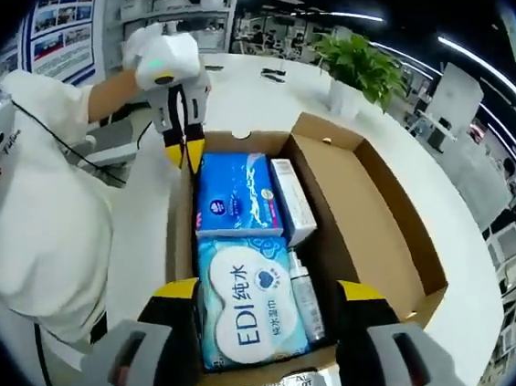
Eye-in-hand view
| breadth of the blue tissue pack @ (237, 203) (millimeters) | 94 |
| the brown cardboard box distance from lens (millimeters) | 196 |
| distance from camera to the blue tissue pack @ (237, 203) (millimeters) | 218 |
